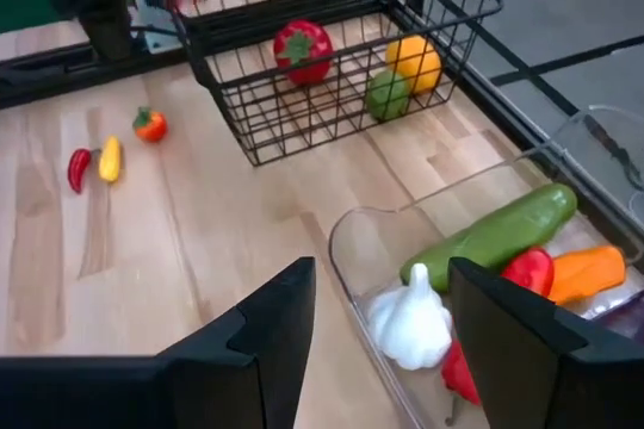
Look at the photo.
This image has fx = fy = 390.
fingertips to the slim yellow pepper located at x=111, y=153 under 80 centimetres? Yes
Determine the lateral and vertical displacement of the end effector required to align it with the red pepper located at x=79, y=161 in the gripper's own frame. Left: 29.5 centimetres, down: 3.6 centimetres
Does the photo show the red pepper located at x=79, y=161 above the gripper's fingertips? Yes
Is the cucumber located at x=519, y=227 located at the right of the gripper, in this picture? Yes
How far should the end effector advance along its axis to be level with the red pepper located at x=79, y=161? Around 29.1 centimetres
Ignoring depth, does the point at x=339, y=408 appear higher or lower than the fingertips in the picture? Lower
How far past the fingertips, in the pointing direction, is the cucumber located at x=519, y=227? Around 18.1 centimetres
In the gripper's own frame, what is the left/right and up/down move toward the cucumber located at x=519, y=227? Right: 11.7 centimetres, down: 6.2 centimetres
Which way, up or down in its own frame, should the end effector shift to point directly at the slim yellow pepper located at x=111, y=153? Down
